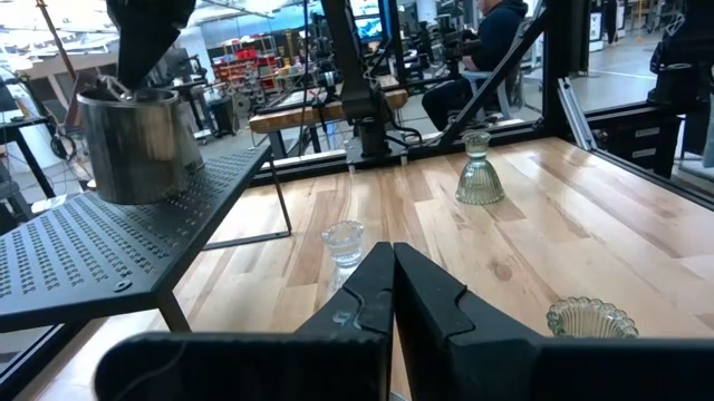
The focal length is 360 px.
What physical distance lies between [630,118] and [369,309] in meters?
0.783

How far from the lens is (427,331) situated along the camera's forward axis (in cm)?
6.8

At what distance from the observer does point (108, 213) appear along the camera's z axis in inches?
13.91

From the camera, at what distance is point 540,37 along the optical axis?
2.246 feet

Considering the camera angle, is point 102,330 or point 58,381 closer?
point 58,381

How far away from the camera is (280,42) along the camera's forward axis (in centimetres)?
362.2

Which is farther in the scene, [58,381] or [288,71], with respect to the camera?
[288,71]

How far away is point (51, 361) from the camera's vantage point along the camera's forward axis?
0.392 metres

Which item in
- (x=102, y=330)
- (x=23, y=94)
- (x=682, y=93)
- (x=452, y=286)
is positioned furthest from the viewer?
(x=23, y=94)

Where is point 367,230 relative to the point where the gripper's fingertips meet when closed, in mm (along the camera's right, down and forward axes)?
(1, 18, 407)

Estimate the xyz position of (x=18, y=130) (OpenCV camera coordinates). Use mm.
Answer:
(-2997, -641, 3140)

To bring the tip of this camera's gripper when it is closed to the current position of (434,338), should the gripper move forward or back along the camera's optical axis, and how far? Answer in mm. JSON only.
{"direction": "back", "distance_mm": 45}

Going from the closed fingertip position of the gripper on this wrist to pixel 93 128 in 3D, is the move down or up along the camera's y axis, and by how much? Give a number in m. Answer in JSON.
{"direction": "up", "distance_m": 0.087}

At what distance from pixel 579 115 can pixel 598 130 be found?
0.052 m

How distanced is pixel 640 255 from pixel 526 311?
0.486ft

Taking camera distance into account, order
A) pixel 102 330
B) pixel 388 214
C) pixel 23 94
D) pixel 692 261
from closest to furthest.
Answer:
pixel 692 261 < pixel 102 330 < pixel 388 214 < pixel 23 94

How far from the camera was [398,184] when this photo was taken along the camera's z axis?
2.129 ft

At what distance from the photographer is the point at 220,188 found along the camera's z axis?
36.2cm

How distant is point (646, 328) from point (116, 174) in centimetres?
48.0

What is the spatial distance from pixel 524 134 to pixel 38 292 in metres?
0.779

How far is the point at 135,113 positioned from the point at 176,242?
0.147 meters

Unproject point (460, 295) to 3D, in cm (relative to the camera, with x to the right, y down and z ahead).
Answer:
(2.0, 1.8, 7.1)

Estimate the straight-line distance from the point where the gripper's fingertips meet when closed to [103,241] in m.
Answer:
0.284

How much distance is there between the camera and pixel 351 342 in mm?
36

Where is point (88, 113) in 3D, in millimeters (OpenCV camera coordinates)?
(-242, -81, 319)

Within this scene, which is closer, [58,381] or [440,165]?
[58,381]

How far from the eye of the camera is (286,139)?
200.0 cm
